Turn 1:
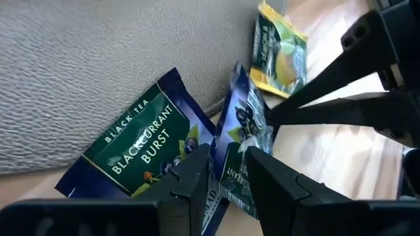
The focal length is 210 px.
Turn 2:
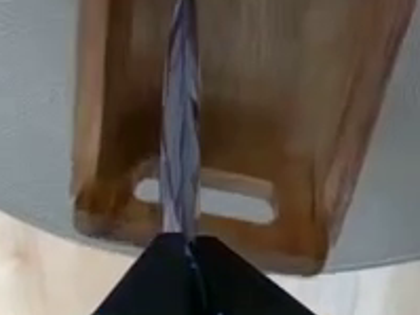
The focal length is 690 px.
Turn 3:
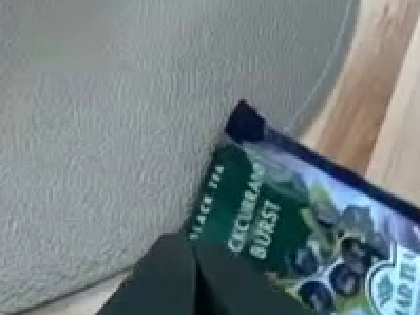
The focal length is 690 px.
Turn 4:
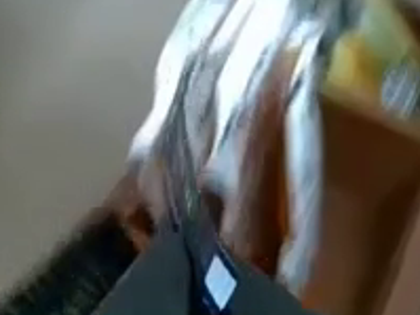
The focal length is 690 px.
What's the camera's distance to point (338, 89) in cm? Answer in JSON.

{"answer_cm": 20.7}

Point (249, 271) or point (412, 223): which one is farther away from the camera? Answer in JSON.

{"answer": "point (412, 223)"}

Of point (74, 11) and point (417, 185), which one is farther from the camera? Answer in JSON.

{"answer": "point (74, 11)"}

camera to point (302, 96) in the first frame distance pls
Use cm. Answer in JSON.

{"answer_cm": 14.8}

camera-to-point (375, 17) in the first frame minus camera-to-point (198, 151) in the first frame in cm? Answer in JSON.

{"answer_cm": 2.4}

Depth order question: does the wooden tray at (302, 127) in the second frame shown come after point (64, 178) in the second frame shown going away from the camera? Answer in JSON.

{"answer": false}

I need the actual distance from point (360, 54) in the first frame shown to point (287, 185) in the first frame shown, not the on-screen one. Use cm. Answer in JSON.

{"answer_cm": 11.2}

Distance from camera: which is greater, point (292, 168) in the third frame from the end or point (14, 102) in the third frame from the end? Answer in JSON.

{"answer": "point (14, 102) in the third frame from the end"}

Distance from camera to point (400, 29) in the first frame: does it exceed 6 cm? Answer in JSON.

{"answer": true}

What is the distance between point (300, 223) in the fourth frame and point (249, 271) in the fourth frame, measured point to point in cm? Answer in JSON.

{"answer_cm": 6.5}

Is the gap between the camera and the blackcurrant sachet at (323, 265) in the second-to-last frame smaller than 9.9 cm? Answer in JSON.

{"answer": false}

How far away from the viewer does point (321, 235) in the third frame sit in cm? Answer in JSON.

{"answer_cm": 18.3}

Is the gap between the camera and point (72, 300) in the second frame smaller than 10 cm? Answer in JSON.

{"answer": false}

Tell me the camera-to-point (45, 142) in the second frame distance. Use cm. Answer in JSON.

{"answer_cm": 24.6}

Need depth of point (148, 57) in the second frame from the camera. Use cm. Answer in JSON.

{"answer_cm": 20.9}

